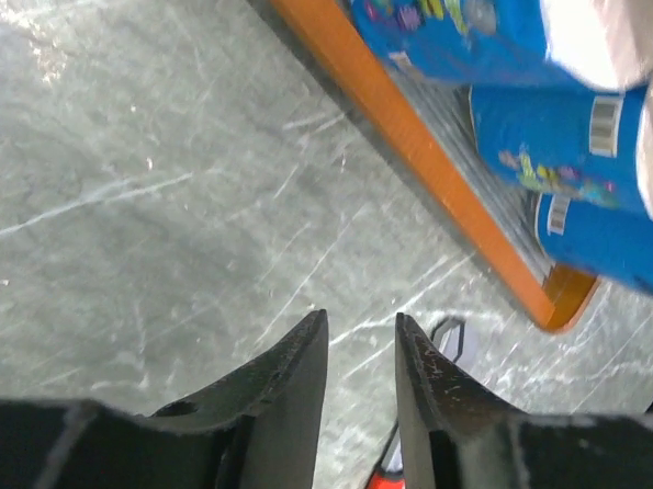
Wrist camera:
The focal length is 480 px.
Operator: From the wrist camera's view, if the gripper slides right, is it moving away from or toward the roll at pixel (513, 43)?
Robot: toward
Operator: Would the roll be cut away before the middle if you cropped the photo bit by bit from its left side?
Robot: no
